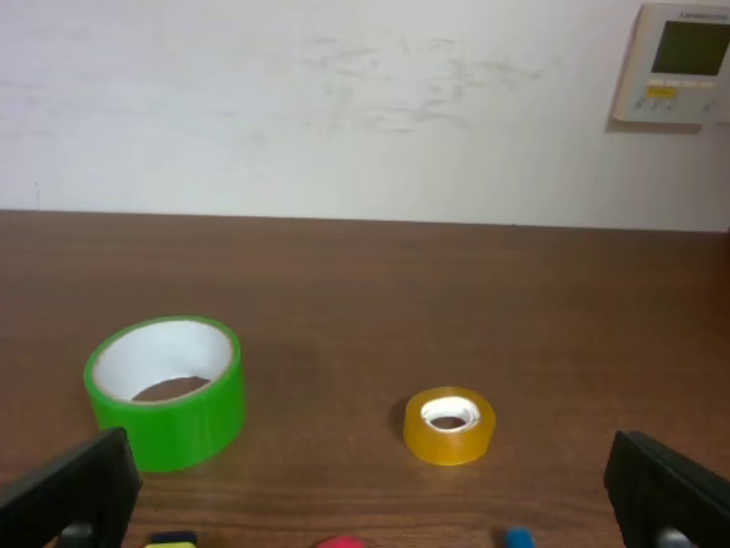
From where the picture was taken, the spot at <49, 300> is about 43.7 cm away.
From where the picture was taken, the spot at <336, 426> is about 32.5 cm away.
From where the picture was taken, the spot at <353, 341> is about 40.6 cm away.
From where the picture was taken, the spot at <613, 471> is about 9.3 cm away.
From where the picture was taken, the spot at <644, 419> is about 34.4 cm away.
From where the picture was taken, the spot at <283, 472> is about 29.2 cm away.
